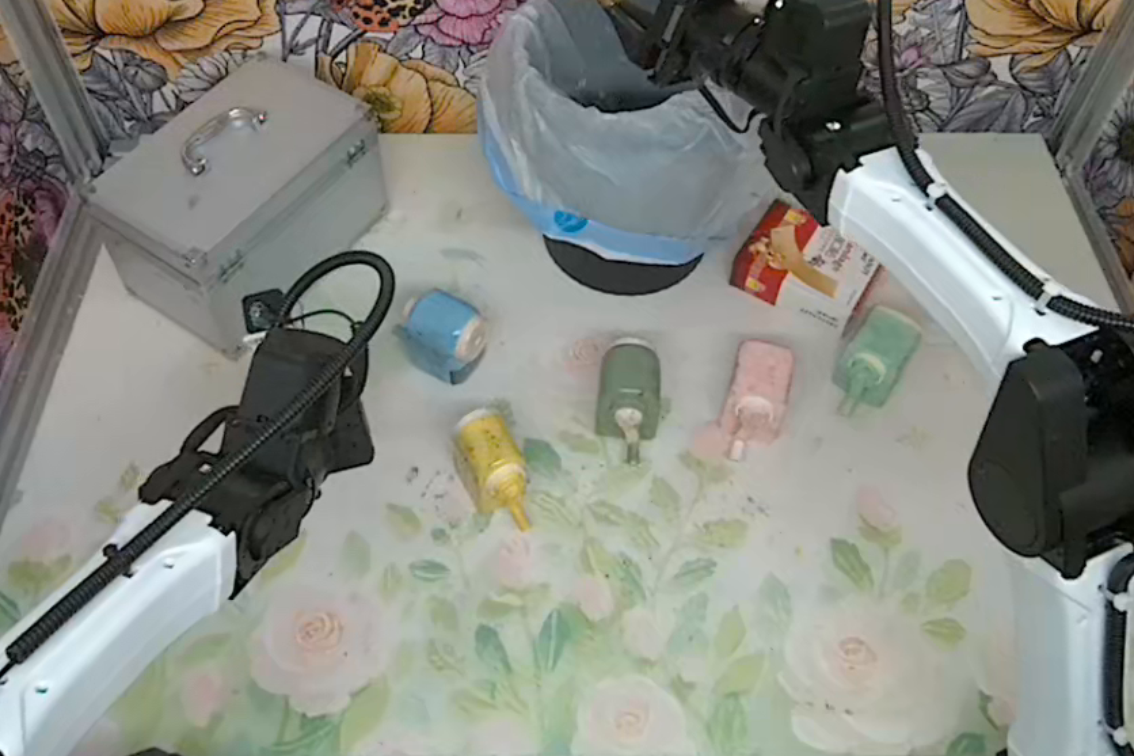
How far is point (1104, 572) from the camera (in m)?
0.584
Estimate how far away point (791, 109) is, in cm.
71.4
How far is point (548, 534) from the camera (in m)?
0.928
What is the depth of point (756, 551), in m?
0.924
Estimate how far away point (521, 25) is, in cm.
95.9
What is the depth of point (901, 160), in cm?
65.3
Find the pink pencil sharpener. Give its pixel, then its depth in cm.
(753, 410), 93.8 cm
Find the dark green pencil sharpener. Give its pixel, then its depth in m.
(631, 405), 0.928 m
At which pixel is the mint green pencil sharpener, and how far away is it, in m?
(872, 363), 0.961 m
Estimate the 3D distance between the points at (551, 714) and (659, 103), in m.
0.510
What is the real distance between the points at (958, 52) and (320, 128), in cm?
72.3
